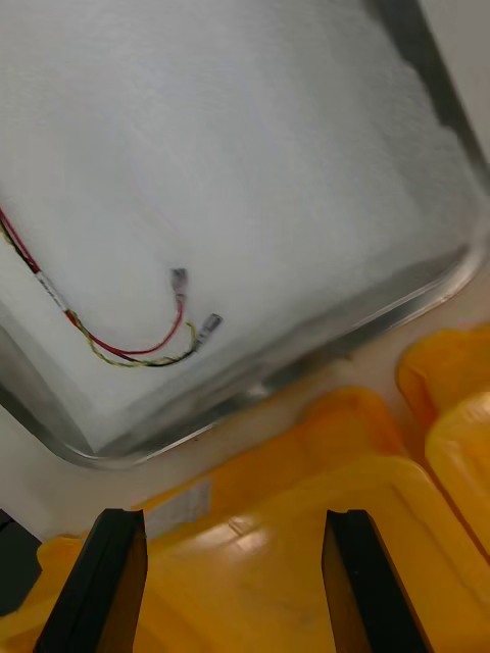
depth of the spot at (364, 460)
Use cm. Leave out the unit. 17.4
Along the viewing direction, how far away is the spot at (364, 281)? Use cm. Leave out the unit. 19.9
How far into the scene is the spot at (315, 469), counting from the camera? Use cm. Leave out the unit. 19.1
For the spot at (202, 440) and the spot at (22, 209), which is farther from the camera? spot at (202, 440)
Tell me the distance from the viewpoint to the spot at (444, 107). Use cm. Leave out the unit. 16.6
